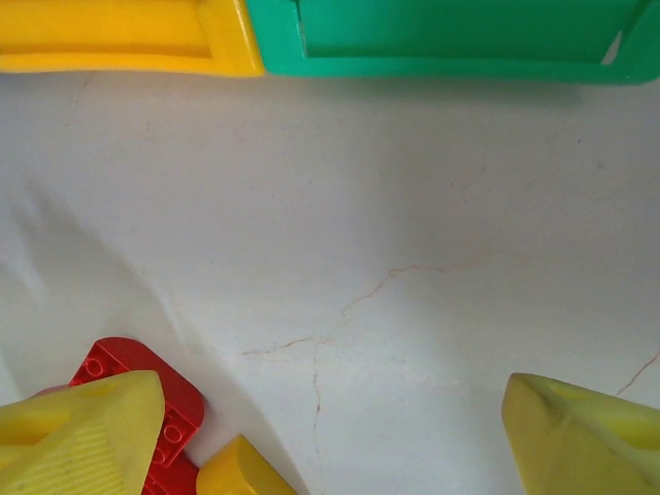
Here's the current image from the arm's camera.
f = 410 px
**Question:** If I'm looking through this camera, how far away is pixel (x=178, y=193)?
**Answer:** Approx. 7.3 in.

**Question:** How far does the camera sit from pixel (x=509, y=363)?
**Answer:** Approx. 6.7 in.

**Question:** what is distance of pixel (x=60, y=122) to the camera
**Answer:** Approx. 7.6 in.

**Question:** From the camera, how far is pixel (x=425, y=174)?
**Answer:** Approx. 6.4 in.

